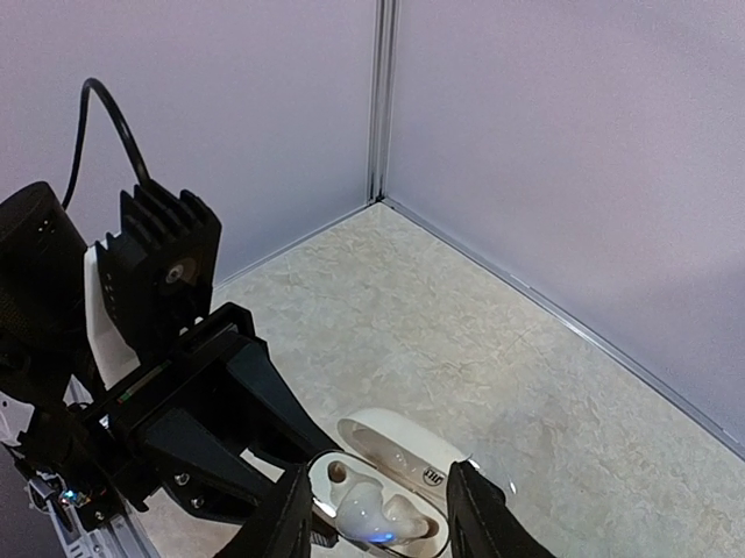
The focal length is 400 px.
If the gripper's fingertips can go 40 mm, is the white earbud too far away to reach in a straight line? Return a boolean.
false
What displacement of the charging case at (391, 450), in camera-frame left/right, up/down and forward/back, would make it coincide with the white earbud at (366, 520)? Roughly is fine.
8 mm left, 18 mm down, 15 mm back
